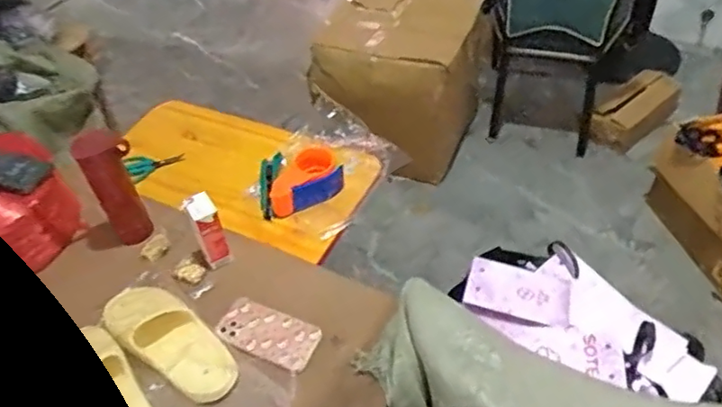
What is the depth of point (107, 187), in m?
0.997
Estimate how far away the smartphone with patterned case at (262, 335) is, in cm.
92.1
